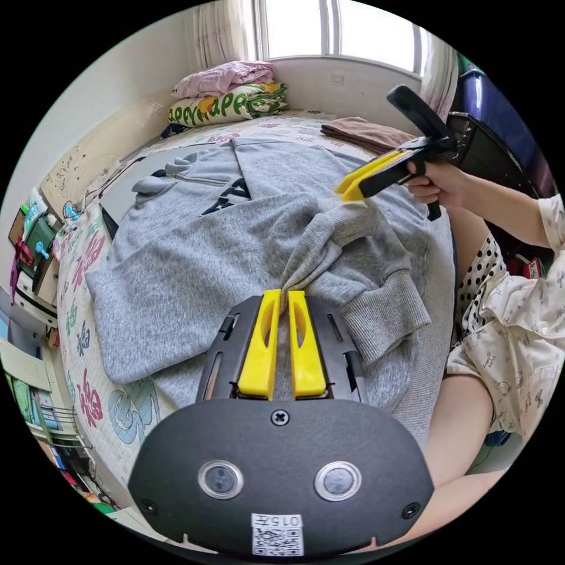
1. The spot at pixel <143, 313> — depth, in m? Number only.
0.177
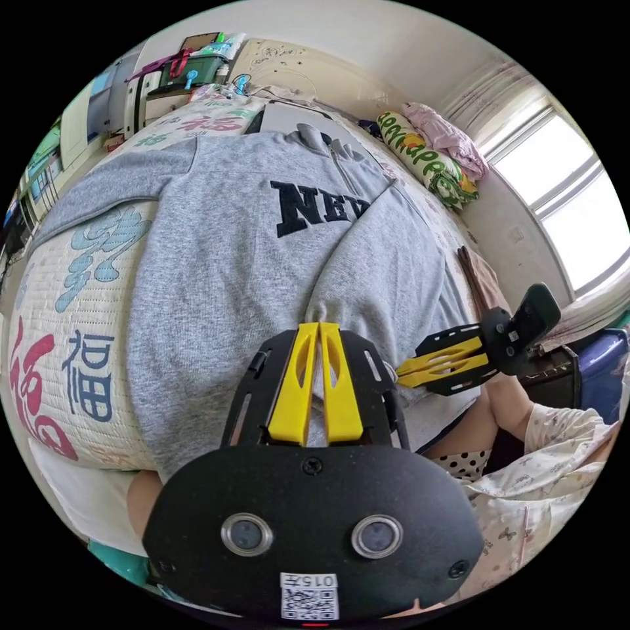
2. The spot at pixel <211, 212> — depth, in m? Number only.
0.188
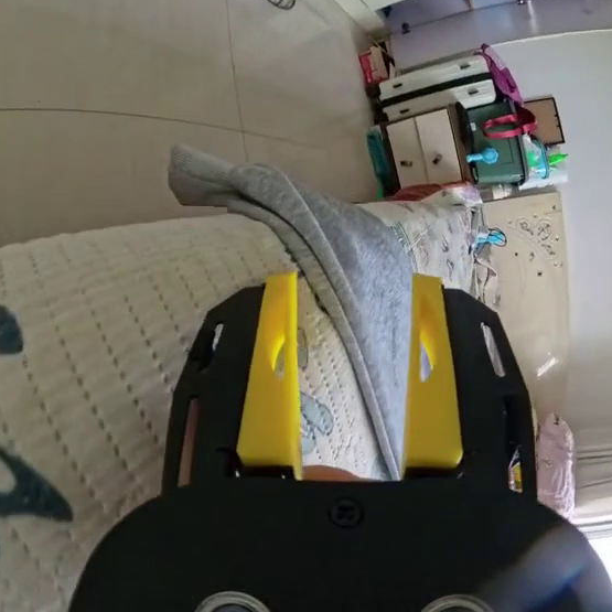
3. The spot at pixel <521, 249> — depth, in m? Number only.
1.676
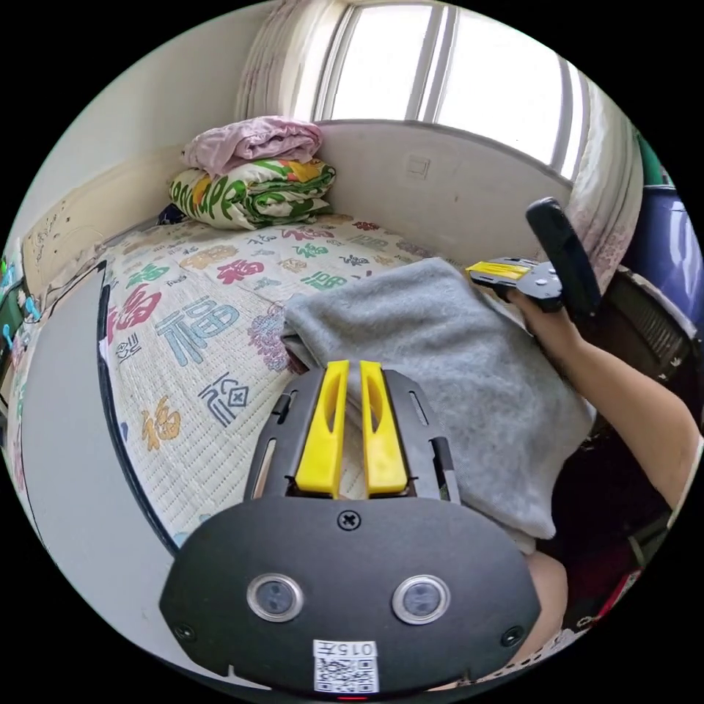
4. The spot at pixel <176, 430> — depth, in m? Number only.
0.185
